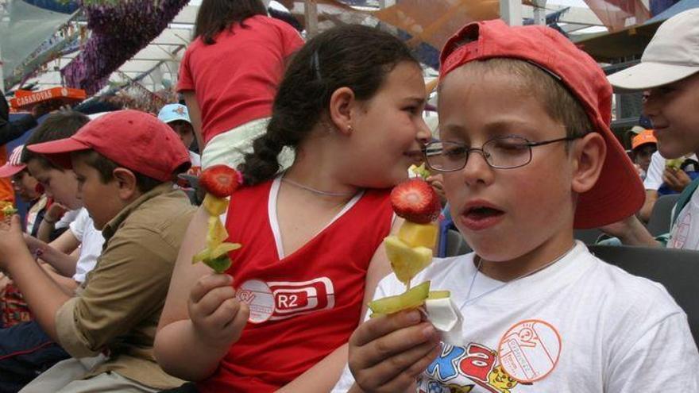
Q1. What is the true 3D distance from the girl's necklace @ (318,190) to the point at (303,150)? [centimetres]
A1. 5.9 centimeters.

Q2. What is the true 3D distance from the boy's eyeglasses @ (489,152) to the red baseball cap @ (581,84)? [centimetres]
A2. 10.8 centimeters.

Q3. What is the true 3D distance from the point at (514,87) to the fruit skewer @ (411,243)? [centimetres]
A3. 16.9 centimeters.

Q4. What is the true 3D distance from the point at (82,327) to the point at (340,244)? [centimetres]
A4. 39.9 centimeters.

Q5. Is it the red baseball cap @ (581,84) or the point at (340,244) that's farther from the camera?
A5. The point at (340,244).

Q6. From the camera's point of view, is the point at (82,327) more than 100 centimeters away?
A6. Yes.

